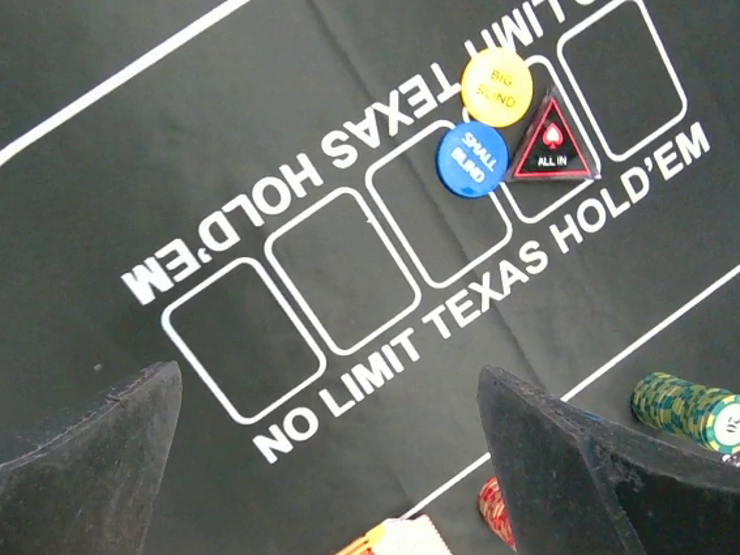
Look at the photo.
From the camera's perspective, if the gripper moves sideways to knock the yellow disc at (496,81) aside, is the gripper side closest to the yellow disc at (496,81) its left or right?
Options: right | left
right

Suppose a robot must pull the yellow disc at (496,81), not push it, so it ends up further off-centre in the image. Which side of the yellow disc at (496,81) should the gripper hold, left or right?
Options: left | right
right

